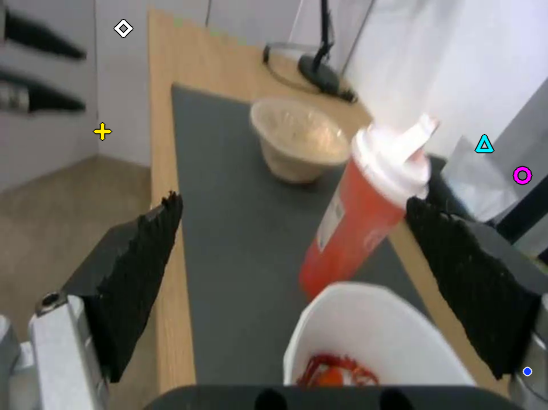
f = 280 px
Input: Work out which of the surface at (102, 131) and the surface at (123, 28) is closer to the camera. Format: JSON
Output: {"answer": "surface at (123, 28)"}
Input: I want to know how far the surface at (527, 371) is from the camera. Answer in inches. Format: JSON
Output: {"answer_in": 2.9}
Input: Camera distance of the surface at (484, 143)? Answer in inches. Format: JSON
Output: {"answer_in": 24.9}
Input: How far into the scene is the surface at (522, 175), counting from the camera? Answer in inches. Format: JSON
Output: {"answer_in": 28.4}
